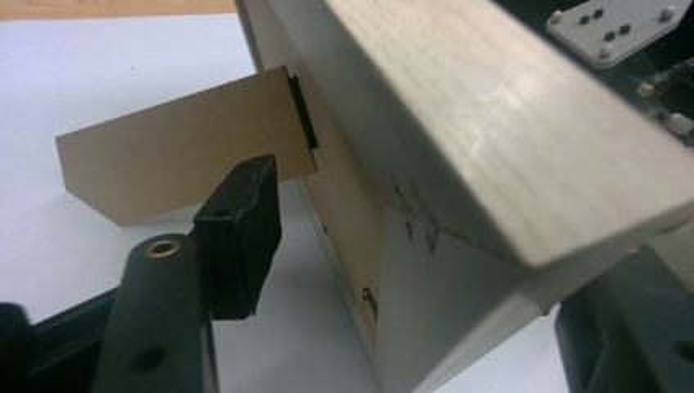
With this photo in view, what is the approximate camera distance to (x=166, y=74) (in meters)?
0.331

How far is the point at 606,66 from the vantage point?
18.6cm

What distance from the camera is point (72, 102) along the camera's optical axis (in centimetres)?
28.0

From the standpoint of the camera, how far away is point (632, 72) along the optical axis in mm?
191

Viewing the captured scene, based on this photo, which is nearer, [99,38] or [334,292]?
[334,292]

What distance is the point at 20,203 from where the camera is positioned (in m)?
0.214

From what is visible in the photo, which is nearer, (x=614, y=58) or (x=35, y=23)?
(x=614, y=58)

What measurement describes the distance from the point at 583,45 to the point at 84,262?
0.301 metres

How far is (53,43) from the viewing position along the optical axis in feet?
1.062

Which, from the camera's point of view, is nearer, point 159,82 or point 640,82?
point 640,82

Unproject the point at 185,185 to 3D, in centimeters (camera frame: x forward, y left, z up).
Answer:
(18.8, 8.6, 0.6)

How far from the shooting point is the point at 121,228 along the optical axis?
0.219 m

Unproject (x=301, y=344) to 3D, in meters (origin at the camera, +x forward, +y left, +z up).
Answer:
(0.199, 0.025, -0.083)

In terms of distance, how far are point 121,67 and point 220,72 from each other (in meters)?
0.085

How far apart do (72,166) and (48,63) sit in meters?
0.172

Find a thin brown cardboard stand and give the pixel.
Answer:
(185,151)

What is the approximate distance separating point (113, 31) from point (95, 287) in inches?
11.41

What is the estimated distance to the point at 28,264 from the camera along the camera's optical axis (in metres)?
0.192
